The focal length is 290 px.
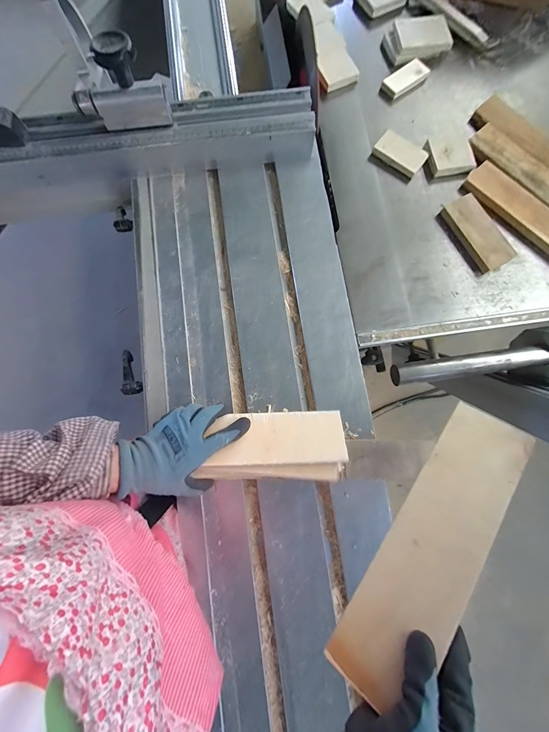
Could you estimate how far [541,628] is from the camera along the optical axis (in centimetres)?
112.6

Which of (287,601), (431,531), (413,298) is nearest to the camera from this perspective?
(431,531)

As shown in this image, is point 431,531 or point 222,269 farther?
point 222,269

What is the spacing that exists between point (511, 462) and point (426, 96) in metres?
0.697

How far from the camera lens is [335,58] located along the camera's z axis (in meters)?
0.561

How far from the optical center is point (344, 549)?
1.395ft

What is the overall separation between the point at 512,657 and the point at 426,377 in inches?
55.18

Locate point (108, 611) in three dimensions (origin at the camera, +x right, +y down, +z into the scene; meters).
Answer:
(-0.115, 0.170, 0.197)

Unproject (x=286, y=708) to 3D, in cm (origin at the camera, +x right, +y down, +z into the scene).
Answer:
(1.7, 46.9, 39.1)

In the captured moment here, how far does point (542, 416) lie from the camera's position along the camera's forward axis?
19.05 inches

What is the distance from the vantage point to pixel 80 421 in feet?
1.121

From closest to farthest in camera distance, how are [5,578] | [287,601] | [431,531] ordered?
[5,578], [431,531], [287,601]

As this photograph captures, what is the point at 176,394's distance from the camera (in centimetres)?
45.8

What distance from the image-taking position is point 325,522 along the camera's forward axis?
437 millimetres

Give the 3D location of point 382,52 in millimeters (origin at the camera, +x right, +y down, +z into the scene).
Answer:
(222, -641, 584)

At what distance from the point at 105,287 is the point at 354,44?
124.7 centimetres

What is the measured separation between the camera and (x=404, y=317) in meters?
0.481

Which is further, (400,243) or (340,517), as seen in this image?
(400,243)

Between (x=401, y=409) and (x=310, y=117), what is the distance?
106.6 cm

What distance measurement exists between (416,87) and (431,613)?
2.824 feet

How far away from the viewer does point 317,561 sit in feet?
1.363

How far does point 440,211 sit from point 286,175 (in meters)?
0.291
